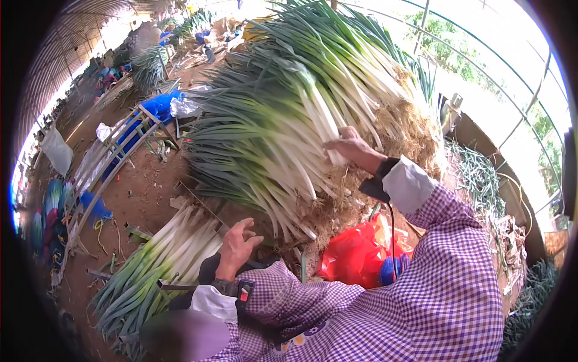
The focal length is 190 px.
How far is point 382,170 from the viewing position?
0.333m

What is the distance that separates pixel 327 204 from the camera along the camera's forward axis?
0.682 m

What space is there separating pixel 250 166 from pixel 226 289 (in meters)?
0.591

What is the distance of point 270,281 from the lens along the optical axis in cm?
41.0

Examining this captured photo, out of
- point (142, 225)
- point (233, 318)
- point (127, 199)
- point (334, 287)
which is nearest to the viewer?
point (233, 318)

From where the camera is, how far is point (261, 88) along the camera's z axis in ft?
2.419

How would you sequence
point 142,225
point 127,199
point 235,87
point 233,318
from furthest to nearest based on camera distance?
point 127,199
point 142,225
point 235,87
point 233,318

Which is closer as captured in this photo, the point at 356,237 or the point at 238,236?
the point at 238,236

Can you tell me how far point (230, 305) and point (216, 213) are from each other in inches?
28.77

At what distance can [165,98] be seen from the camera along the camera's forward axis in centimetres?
146.6

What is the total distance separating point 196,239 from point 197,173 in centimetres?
57.9

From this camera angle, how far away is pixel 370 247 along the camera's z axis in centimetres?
74.3

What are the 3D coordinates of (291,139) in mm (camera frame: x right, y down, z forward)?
(-13, -137, 717)

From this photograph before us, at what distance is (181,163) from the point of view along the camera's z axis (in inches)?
46.24

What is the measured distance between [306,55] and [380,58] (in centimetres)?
35.9

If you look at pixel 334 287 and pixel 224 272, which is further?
pixel 334 287

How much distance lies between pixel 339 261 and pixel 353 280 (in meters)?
0.127

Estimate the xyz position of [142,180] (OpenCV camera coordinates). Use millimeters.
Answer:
(-1203, 44, 1104)

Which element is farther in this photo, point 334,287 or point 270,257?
point 270,257

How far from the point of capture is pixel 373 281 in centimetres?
81.2

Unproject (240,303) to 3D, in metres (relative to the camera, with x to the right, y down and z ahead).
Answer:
(-0.118, 0.277, 0.317)

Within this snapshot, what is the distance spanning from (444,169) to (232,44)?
108.05 inches

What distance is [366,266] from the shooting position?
2.443 feet
